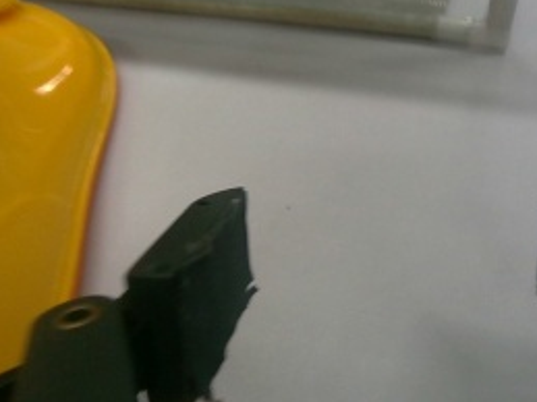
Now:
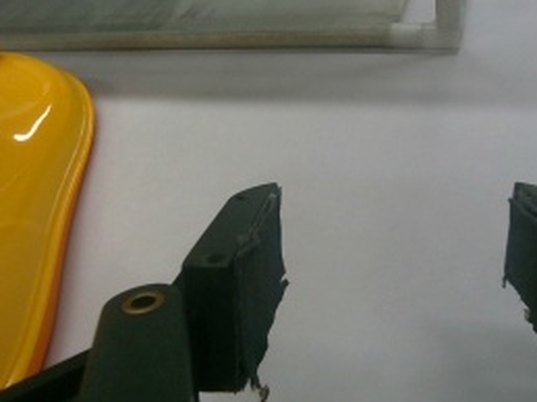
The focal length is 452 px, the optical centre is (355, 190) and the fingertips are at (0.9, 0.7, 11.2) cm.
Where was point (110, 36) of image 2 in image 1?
out of view
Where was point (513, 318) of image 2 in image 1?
out of view
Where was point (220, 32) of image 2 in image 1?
[254, 3]
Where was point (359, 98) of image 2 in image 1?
[400, 91]
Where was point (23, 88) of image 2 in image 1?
[42, 44]
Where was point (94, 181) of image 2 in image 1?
[117, 153]
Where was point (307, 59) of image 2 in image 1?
[346, 42]
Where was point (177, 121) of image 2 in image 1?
[205, 95]
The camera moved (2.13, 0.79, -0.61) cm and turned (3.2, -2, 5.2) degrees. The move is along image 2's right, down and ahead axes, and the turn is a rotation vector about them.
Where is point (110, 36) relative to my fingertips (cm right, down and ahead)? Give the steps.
Same point in image 1: out of view, so can't triangulate
Depth ≈ 26.6 cm
Right of the camera = (x − centre x) × depth ÷ focal length = (110 − 355) × 26.6 ÷ 452 = -14.4 cm
Down from the camera = (y − centre y) × depth ÷ focal length = (36 − 190) × 26.6 ÷ 452 = -9.1 cm
Offset = (right, down, depth) − fingertips = (-14.4, -9.1, 26.6) − (0.9, 0.7, 11.2) = (-15.3, -9.8, 15.4) cm
Between the fingers? no
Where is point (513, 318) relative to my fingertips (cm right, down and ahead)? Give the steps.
Same point in image 1: out of view, so can't triangulate
Depth ≈ 13.1 cm
Right of the camera = (x − centre x) × depth ÷ focal length = (513 − 355) × 13.1 ÷ 452 = 4.6 cm
Down from the camera = (y − centre y) × depth ÷ focal length = (318 − 190) × 13.1 ÷ 452 = 3.7 cm
Offset = (right, down, depth) − fingertips = (4.6, 3.7, 13.1) − (0.9, 0.7, 11.2) = (3.7, 3.0, 1.9) cm
Between the fingers? no
